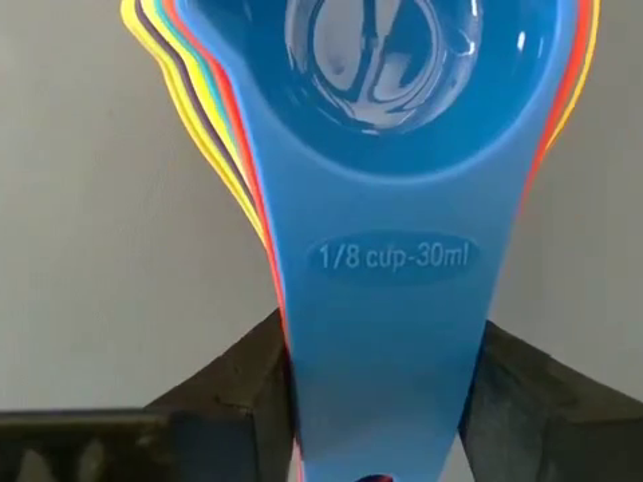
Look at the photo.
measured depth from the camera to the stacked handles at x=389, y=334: 85 mm.
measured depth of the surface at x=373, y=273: 80 mm.
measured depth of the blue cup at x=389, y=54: 78 mm.
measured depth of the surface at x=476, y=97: 74 mm.
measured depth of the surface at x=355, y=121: 79 mm.
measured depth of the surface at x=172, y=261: 138 mm.
